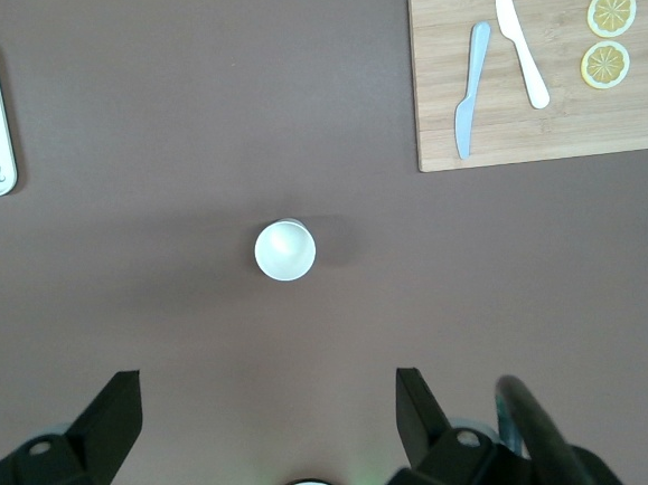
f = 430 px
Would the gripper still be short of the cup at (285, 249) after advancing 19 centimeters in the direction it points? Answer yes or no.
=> Yes
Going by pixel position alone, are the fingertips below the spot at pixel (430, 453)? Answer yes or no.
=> No
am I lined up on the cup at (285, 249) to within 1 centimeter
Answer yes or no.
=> No
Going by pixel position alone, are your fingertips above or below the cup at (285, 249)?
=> Below
